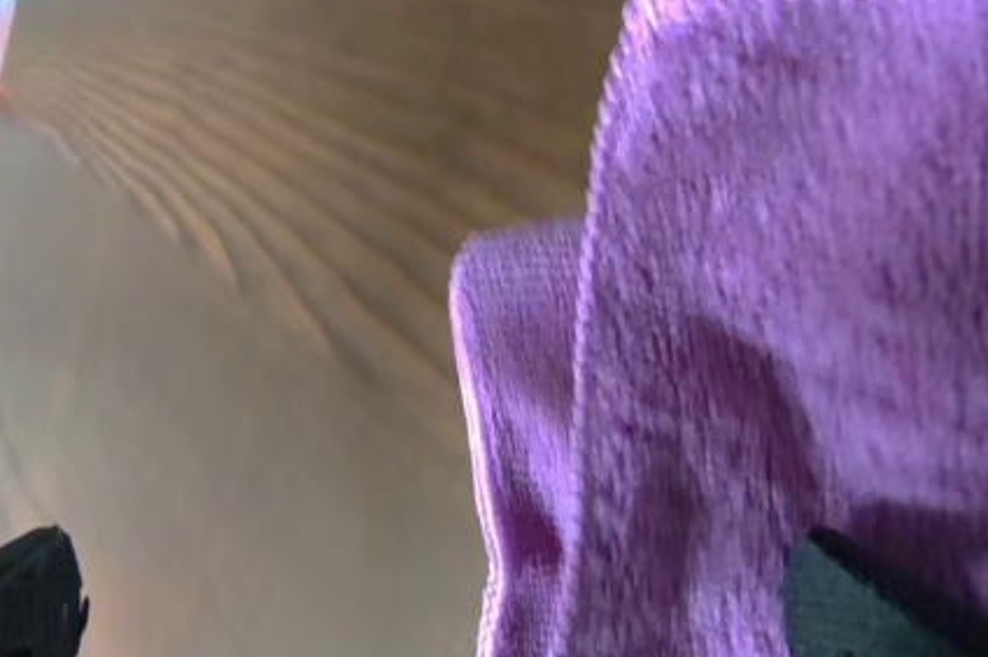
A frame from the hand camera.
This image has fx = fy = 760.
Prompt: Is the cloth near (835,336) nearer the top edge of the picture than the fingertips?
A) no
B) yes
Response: B)

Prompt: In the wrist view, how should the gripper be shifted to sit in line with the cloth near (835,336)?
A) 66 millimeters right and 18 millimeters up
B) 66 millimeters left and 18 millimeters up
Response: A)

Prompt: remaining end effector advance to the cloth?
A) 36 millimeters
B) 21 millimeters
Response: A)

